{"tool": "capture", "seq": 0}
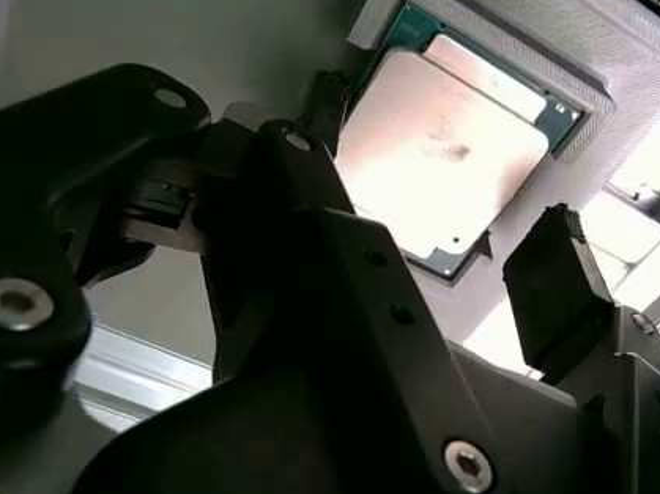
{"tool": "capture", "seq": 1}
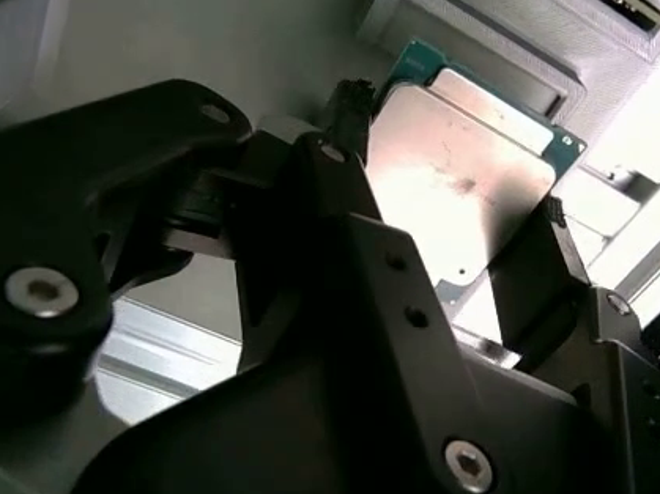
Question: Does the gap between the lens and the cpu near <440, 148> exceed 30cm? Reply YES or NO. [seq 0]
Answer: NO.

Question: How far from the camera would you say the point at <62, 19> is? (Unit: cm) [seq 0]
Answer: Around 14.6cm.

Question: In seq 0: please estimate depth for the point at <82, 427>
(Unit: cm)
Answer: 6.9cm, roughly.

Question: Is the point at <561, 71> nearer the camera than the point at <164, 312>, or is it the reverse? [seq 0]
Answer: Closer: the point at <561, 71>

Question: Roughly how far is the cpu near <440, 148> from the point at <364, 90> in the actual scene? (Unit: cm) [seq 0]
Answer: Estimated: 2.1cm.

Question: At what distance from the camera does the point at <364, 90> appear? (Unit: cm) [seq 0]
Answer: It's 13.4cm away.

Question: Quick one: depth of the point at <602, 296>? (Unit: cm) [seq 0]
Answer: 12.4cm from the camera.

